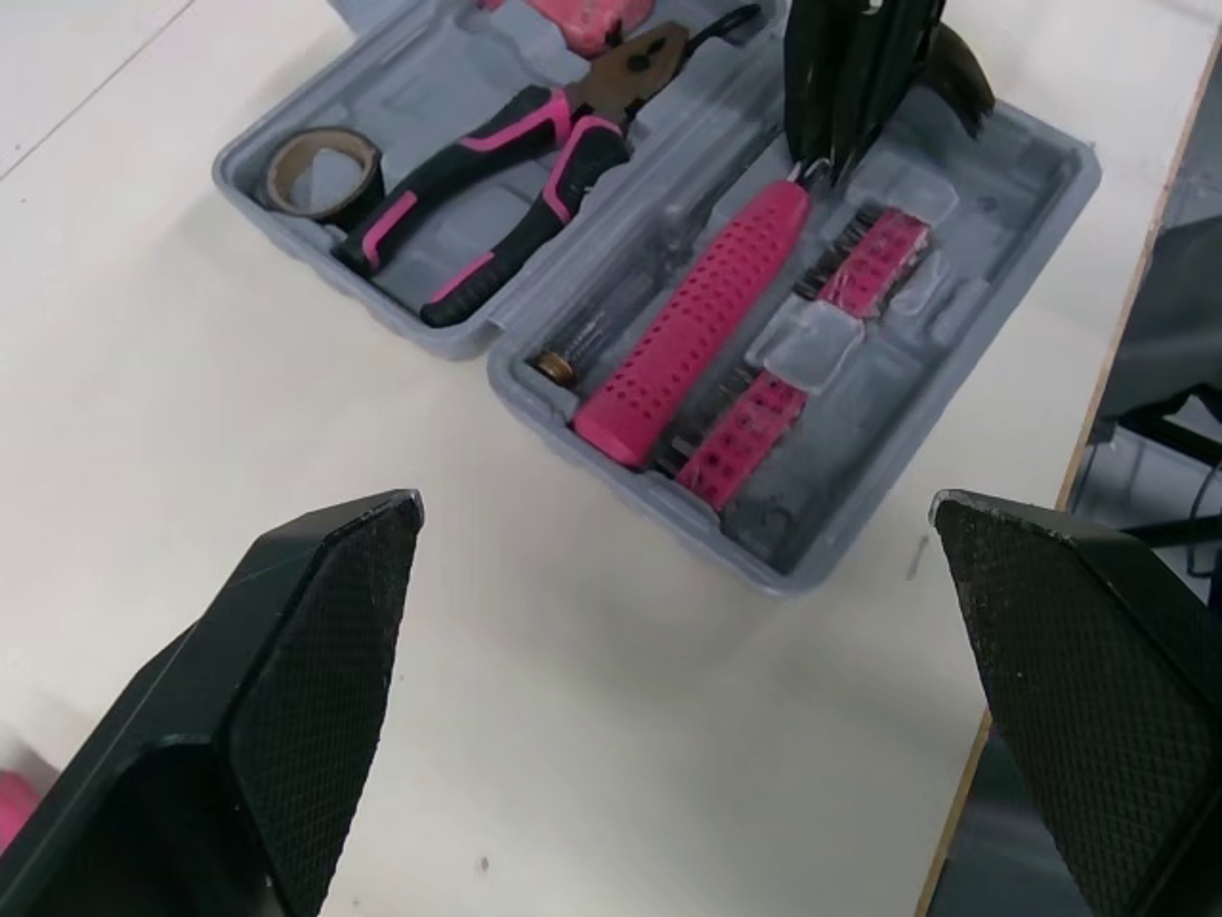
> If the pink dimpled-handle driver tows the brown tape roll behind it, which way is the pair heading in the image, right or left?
right
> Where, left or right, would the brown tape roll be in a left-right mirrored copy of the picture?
right
